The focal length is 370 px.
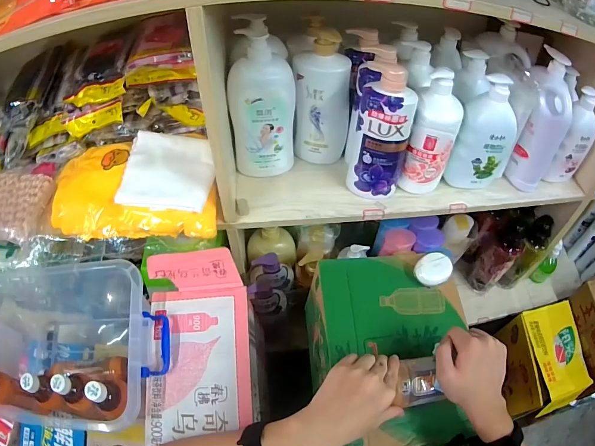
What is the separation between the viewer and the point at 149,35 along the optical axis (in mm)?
549

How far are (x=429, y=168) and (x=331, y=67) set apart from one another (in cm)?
23.3

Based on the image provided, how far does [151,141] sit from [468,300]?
88.6cm

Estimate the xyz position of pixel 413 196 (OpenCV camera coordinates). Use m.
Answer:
(0.216, -0.048, 0.659)

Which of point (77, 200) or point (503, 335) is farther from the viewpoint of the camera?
point (503, 335)

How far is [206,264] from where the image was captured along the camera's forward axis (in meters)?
0.554

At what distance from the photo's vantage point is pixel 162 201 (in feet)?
1.798

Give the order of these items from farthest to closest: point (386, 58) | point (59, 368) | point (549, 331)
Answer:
point (549, 331), point (59, 368), point (386, 58)

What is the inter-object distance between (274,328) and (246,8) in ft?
2.122

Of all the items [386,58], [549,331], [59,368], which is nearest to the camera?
[386,58]

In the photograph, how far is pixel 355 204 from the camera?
2.102ft

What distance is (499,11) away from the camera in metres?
0.334

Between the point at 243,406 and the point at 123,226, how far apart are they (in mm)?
332

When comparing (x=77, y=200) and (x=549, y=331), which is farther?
(x=549, y=331)

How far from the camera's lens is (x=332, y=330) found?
1.627ft

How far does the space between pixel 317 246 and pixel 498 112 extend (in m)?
0.447

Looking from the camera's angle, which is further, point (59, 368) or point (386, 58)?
point (59, 368)

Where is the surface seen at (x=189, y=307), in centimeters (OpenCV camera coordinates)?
(-17.1, 13.7, 55.9)

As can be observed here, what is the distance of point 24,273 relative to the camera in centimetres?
66.0

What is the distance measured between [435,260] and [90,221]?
0.551 metres

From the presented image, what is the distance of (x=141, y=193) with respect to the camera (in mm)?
547

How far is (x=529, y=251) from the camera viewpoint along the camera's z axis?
0.813 meters

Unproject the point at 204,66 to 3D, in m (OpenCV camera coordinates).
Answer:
(-0.101, -0.172, 0.368)
